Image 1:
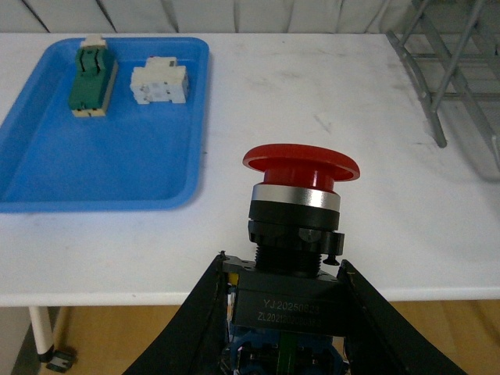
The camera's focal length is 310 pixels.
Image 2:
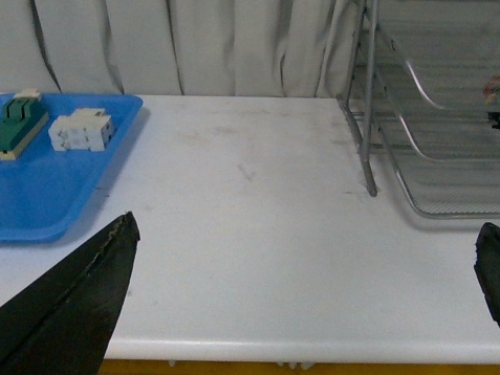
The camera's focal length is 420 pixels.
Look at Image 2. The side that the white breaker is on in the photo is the left.
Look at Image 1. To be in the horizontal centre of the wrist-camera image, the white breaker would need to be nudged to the right.
